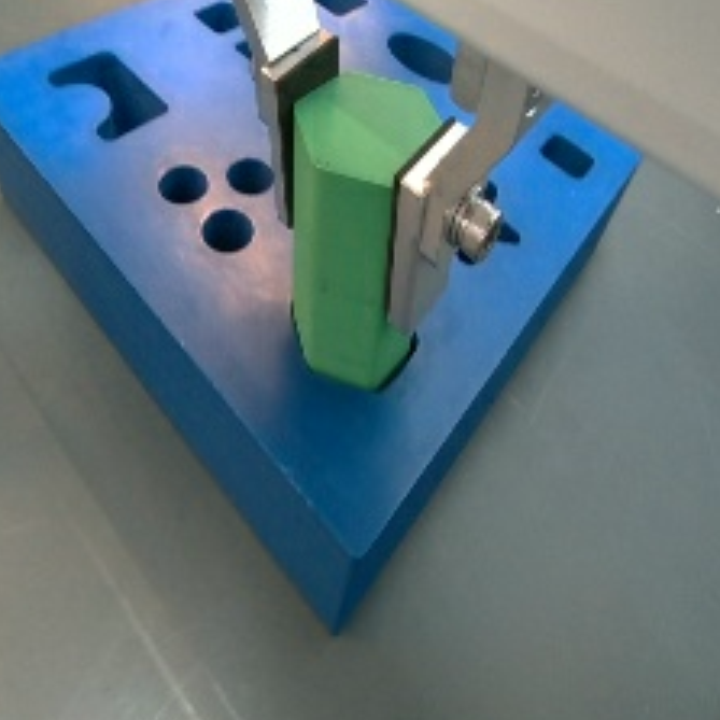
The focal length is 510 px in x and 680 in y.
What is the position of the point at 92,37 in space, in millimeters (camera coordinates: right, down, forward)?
(-129, -117, 231)

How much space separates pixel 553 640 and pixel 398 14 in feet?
0.832

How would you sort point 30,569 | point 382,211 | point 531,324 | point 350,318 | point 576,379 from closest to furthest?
point 382,211, point 350,318, point 30,569, point 531,324, point 576,379

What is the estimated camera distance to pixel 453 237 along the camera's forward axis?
4.62 inches

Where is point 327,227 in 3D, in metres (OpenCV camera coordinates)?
(-0.008, -0.025, 0.127)

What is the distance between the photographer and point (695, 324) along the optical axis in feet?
0.916

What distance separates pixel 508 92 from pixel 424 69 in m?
0.220

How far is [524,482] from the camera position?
0.212 metres

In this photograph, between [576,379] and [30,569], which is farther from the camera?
[576,379]

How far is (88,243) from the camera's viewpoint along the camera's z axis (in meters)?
0.175

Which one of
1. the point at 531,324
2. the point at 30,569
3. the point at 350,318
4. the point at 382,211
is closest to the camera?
the point at 382,211

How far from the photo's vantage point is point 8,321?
8.15 inches

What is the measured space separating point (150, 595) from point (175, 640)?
0.015m

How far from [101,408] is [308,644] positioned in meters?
0.106

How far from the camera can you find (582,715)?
0.561ft

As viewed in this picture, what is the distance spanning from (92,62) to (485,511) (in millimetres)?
231

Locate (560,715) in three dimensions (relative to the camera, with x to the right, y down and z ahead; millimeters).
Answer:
(66, 88, 170)

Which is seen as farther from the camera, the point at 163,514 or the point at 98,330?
the point at 98,330

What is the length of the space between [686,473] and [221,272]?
0.682 feet

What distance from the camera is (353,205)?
4.82 inches

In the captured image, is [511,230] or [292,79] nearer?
[292,79]

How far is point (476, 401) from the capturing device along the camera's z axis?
0.561ft

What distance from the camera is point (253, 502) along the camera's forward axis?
16.8 cm
